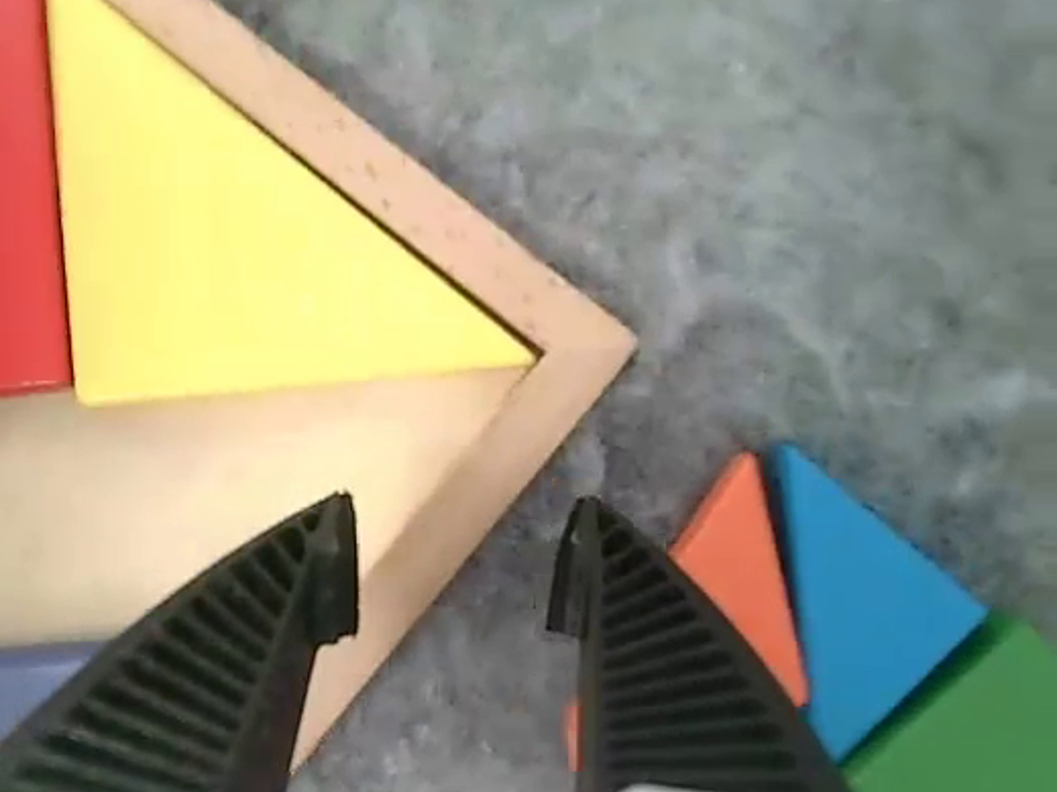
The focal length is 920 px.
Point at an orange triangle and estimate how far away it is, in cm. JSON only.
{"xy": [724, 548], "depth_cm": 13.2}
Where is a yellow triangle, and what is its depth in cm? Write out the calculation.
Pixel: (223, 269)
Edge pixels: (92, 403), (294, 158)
Size in pixels = sqrt((294 - 92)**2 + (403 - 158)**2) = 318 px
True size ~ 4.8 cm
Distance from the camera = focal length * true size / size in pixels = 920 * 4.8 / 318 = 13.9 cm
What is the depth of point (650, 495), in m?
0.140
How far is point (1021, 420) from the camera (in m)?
0.136
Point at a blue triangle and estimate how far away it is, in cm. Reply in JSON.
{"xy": [882, 615], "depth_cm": 12.9}
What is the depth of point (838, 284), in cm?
13.9
